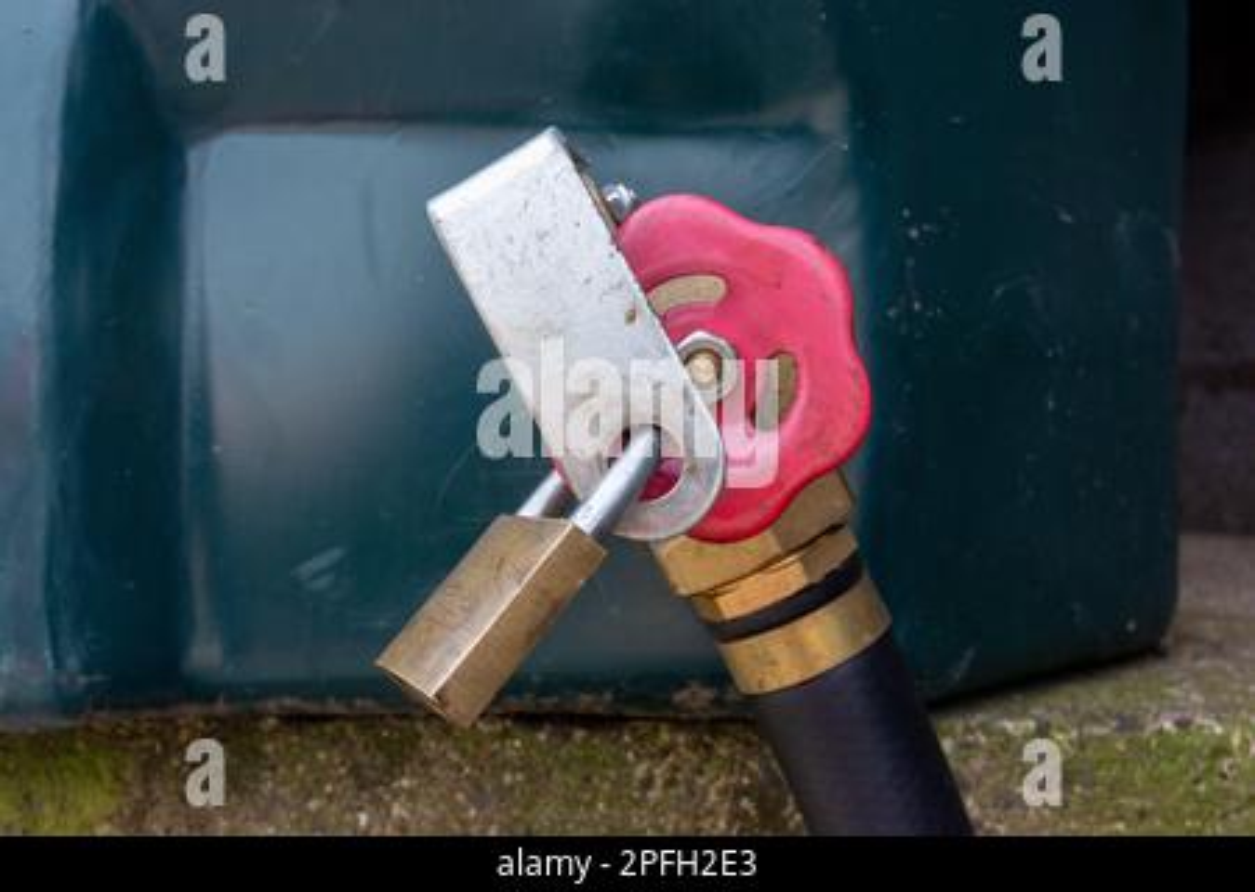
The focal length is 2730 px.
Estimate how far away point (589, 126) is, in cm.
57.3
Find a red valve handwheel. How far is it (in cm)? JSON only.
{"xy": [759, 330], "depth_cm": 47.5}
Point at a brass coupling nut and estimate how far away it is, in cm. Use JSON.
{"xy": [782, 581], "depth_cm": 49.0}
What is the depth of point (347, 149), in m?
0.572
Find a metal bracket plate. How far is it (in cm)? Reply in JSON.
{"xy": [578, 319], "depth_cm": 46.4}
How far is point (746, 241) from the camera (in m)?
0.476
